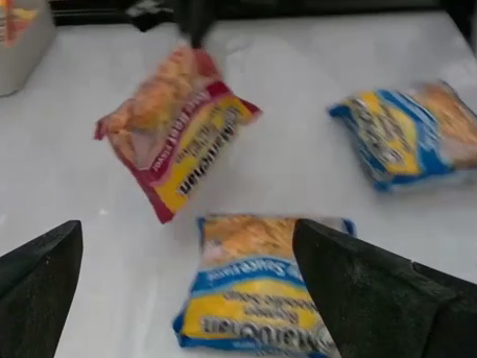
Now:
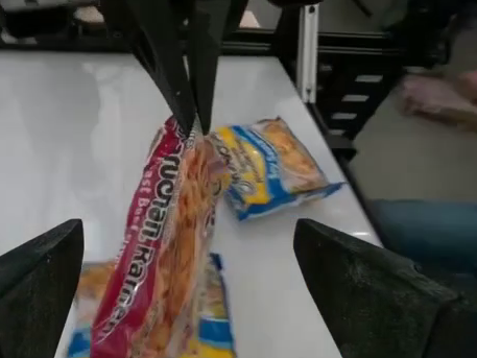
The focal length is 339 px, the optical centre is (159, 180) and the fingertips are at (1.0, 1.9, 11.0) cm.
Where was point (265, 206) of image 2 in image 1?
[414, 178]
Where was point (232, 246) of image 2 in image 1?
[367, 216]
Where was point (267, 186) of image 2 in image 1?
[419, 156]
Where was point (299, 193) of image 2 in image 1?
[461, 166]
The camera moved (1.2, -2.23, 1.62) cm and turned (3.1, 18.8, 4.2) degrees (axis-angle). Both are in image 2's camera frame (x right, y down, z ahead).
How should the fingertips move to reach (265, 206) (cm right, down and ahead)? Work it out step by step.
Same point in image 1: (414, 178)
Lens distortion: small
With the camera's turn undone = (414, 178) rotated by (-3.1, -18.8, -4.2) degrees = (270, 183)
Disparity in y = 183 − 206 = -23 px
Pixels from centre = 183 − 180 = 3 px
Depth = (focal length × move down − pixels from centre × move ahead) ÷ disparity = (339 × (-2.23) − 3 × 1.62) ÷ (-23) = (-755.97 − 4.86) ÷ (-23) = -760.83 ÷ (-23) = 33.1 cm
Right of the camera = (x − centre x) × depth ÷ focal length = (265 − 159) × 33.1 ÷ 339 = 10.3 cm
Down from the camera = (y − centre y) × depth ÷ focal length = (206 − 180) × 33.1 ÷ 339 = 2.5 cm
From the fingertips = (right, down, depth) − fingertips = (10.3, 2.5, 33.1) − (1.0, 1.9, 11.0) = (9.3, 0.6, 22.1) cm
Between the fingers? no
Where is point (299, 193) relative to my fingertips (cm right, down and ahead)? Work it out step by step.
Same point in image 1: (461, 166)
Lens distortion: small
With the camera's turn undone = (461, 166) rotated by (-3.1, -18.8, -4.2) degrees = (301, 171)
Disparity in y = 171 − 193 = -22 px
Pixels from centre = 171 − 180 = -9 px
Depth = (focal length × move down − pixels from centre × move ahead) ÷ disparity = (339 × (-2.23) − (-9) × 1.62) ÷ (-22) = (-755.97 − (-14.58)) ÷ (-22) = -741.39 ÷ (-22) = 33.7 cm
Right of the camera = (x − centre x) × depth ÷ focal length = (299 − 159) × 33.7 ÷ 339 = 13.9 cm
Down from the camera = (y − centre y) × depth ÷ focal length = (193 − 180) × 33.7 ÷ 339 = 1.3 cm
From the fingertips = (right, down, depth) − fingertips = (13.9, 1.3, 33.7) − (1.0, 1.9, 11.0) = (12.9, -0.6, 22.7) cm
Between the fingers? no
